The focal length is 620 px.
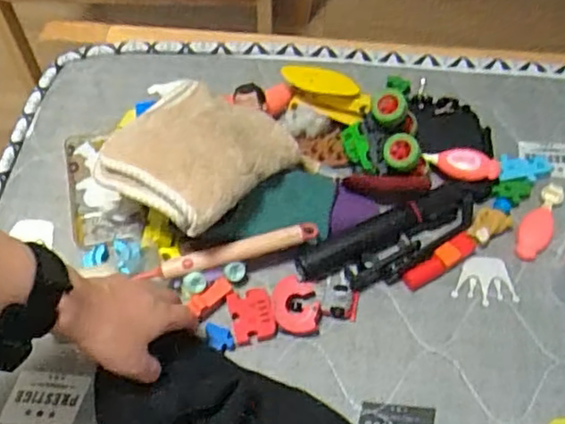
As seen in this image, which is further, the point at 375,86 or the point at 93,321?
the point at 375,86

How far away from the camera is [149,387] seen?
0.52 metres

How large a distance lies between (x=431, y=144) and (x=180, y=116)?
0.29 metres

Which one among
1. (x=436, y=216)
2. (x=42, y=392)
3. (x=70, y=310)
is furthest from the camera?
(x=436, y=216)

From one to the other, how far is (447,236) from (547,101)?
0.24m

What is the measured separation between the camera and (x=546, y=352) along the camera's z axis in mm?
584

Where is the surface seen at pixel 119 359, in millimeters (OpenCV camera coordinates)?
(-118, 106, 448)

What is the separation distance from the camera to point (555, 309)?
606 millimetres

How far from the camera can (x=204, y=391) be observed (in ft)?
1.72

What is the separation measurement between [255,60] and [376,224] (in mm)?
281

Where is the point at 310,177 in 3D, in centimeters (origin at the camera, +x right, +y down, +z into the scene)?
(2.8, -3.5, 63.0)

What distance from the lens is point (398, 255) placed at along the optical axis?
23.89 inches

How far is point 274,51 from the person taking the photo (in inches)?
30.56

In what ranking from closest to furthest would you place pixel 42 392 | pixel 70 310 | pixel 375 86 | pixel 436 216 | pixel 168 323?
pixel 70 310 < pixel 168 323 < pixel 42 392 < pixel 436 216 < pixel 375 86

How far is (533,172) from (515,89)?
127 mm

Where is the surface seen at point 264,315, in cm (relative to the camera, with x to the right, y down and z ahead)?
(-1.7, 10.0, 59.7)

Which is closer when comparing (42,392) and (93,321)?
(93,321)

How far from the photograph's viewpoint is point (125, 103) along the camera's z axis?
73.9 cm

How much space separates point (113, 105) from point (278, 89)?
198 mm

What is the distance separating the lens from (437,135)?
2.313 feet

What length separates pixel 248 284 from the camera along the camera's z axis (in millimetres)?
621

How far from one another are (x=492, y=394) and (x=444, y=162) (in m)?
0.24
